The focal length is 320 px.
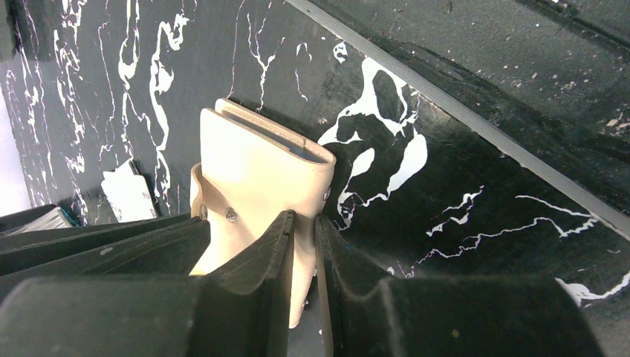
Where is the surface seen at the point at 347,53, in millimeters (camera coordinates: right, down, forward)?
(14, -47, 117)

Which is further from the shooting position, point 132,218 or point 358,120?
point 132,218

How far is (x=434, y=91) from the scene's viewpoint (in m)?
0.11

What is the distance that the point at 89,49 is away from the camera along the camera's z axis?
0.24 metres

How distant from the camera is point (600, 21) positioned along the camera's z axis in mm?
78

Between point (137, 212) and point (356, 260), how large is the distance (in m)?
0.25

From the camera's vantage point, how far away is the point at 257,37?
5.51 inches

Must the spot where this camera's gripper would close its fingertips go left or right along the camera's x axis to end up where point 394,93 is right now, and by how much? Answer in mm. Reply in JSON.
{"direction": "right", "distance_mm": 32}

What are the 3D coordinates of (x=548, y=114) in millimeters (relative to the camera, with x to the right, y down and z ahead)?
(74, -21, 98)

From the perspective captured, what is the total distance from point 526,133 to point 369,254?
0.246 ft

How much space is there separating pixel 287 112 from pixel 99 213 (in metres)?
0.33

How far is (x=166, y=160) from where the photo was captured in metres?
0.23

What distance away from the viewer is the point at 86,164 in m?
0.34

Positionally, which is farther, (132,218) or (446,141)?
(132,218)

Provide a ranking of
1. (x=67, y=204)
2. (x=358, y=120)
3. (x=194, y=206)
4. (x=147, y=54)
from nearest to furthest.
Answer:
(x=358, y=120) < (x=194, y=206) < (x=147, y=54) < (x=67, y=204)

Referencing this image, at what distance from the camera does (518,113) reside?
102mm

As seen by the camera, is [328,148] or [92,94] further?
[92,94]

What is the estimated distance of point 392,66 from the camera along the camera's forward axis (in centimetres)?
11.4

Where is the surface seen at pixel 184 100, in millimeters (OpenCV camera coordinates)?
(-73, -48, 189)

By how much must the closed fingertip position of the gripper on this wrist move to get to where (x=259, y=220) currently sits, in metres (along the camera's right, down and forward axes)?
(-0.022, 0.002, 0.011)

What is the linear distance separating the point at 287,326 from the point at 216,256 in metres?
0.10

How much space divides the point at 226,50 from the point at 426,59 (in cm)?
9.3

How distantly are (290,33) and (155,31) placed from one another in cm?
10.3

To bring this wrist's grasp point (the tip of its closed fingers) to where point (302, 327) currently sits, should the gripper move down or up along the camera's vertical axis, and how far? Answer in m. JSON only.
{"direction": "down", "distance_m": 0.069}

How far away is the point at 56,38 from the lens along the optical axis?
0.28 m

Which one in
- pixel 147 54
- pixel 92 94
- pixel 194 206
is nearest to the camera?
pixel 194 206

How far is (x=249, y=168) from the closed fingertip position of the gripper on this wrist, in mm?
35
